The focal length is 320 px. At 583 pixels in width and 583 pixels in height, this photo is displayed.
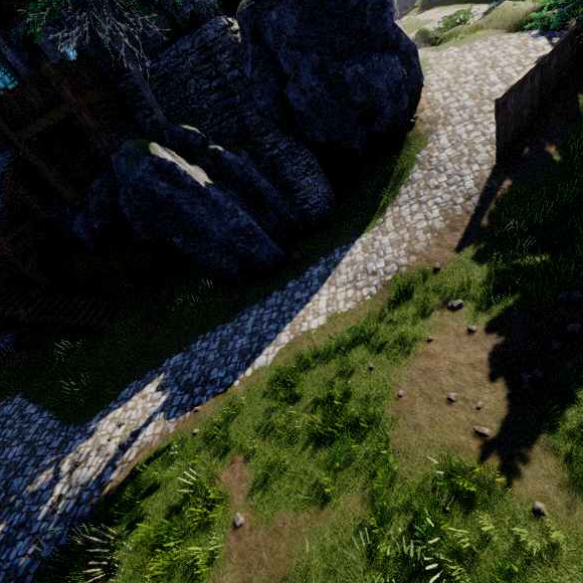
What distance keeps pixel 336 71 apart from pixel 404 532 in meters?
13.3

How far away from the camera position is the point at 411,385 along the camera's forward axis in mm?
7279

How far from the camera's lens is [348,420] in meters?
7.30

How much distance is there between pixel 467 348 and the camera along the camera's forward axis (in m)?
7.37

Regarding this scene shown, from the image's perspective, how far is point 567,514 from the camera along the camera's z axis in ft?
14.9

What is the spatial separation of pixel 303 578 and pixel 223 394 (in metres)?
5.04

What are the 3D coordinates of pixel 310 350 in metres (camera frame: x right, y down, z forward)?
(0.57, 1.76, 9.43)

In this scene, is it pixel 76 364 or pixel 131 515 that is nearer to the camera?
pixel 131 515

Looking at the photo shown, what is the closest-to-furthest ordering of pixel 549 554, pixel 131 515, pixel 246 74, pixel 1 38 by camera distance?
1. pixel 549 554
2. pixel 131 515
3. pixel 246 74
4. pixel 1 38

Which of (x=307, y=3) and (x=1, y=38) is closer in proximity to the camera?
(x=307, y=3)

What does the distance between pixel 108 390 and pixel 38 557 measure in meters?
5.07

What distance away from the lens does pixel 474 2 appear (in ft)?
126

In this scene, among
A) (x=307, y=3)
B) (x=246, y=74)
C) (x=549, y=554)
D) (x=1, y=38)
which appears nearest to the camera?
(x=549, y=554)

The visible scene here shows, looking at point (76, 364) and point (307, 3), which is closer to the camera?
point (307, 3)

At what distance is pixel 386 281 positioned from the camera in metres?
9.98

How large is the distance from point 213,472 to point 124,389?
5.91m

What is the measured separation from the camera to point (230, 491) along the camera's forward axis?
724 cm

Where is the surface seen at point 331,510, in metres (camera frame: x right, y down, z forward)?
(0.78, 4.26, 6.08)

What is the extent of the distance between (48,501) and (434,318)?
12.1 metres

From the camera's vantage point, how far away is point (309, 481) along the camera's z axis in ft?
21.8

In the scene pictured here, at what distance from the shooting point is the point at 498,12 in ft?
55.0

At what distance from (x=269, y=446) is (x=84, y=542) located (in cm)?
512

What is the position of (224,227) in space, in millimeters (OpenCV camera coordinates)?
(-2489, -2376, 12311)
